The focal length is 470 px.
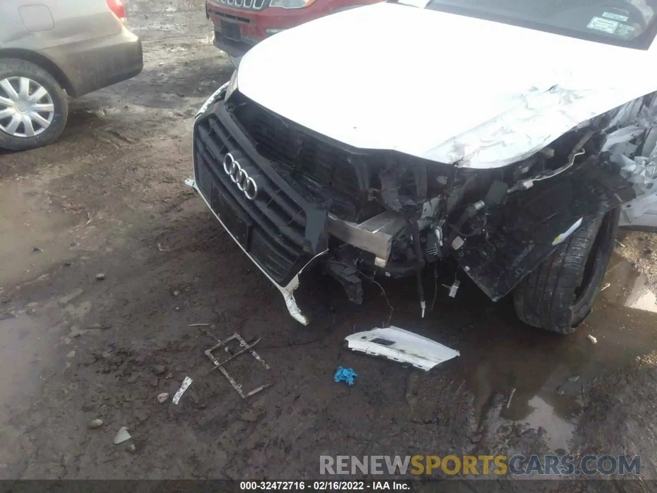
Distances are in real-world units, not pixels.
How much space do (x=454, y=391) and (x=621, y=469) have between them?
782 millimetres

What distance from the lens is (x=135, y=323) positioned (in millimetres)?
2662

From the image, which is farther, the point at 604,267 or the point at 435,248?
the point at 604,267

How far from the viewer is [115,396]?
227 cm

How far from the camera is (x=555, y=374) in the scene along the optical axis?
8.34 ft

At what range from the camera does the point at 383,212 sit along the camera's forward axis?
7.25 ft

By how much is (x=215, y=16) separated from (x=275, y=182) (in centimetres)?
413

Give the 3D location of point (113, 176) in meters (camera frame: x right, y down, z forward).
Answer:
(-1.79, -0.59, 3.94)

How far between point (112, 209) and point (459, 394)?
9.06ft

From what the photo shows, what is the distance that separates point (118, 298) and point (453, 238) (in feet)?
6.42

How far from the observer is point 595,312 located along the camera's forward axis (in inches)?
116

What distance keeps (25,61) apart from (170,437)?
11.8 ft

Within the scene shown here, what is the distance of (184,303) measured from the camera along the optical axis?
2.80m

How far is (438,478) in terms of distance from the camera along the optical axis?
80.7 inches

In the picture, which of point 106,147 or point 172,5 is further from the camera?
point 172,5

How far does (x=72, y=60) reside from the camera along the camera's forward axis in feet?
13.8

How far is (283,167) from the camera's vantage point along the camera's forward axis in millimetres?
2436

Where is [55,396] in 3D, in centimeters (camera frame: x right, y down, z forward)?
(-130, 72, 225)

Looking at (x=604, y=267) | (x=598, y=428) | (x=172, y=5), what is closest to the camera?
(x=598, y=428)

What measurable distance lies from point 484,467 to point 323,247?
122 centimetres

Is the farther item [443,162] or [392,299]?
[392,299]

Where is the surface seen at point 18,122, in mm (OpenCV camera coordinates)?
(-2670, -1071, 4062)

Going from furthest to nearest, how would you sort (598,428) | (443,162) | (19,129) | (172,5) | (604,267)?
(172,5), (19,129), (604,267), (598,428), (443,162)
